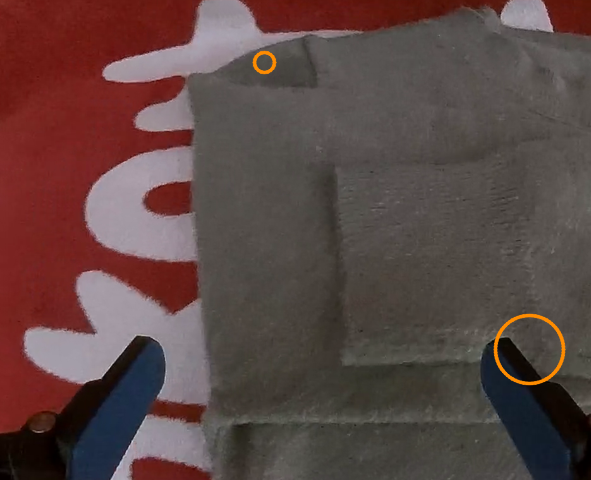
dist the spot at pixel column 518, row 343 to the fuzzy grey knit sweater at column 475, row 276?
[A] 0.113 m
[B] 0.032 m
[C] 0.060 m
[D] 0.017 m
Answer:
B
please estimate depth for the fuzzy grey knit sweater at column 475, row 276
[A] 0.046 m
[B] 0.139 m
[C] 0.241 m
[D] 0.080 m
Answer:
B
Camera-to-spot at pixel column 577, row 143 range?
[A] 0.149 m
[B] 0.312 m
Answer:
A
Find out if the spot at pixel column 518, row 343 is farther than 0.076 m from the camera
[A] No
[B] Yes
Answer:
B
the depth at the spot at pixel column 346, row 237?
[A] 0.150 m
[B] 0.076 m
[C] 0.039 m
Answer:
A
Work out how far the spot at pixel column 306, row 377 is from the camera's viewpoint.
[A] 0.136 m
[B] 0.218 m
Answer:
A
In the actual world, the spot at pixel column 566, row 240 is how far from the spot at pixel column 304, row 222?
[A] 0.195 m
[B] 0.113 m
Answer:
B
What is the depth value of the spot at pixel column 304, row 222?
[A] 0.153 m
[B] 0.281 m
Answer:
A
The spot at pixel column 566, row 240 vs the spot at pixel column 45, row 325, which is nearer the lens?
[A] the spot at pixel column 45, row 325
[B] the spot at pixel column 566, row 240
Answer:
B
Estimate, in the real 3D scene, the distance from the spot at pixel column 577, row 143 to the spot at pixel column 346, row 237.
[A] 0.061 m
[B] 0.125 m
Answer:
B
